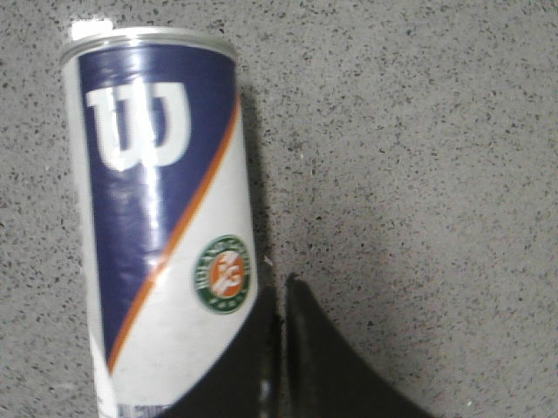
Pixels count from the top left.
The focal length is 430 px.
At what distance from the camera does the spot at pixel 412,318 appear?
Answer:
Measured from the camera, the spot at pixel 412,318 is 25.2 centimeters away.
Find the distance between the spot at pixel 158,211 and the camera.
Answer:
The range from the camera to the spot at pixel 158,211 is 14.5 centimeters.
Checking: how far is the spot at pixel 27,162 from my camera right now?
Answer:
Looking through the camera, the spot at pixel 27,162 is about 21.8 centimeters away.
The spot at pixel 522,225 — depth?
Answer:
The z-distance from the camera to the spot at pixel 522,225 is 26.3 centimeters.
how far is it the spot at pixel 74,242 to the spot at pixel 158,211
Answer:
Going straight from the spot at pixel 74,242 to the spot at pixel 158,211 covers 10.1 centimeters.
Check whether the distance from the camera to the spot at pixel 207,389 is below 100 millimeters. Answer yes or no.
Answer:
yes
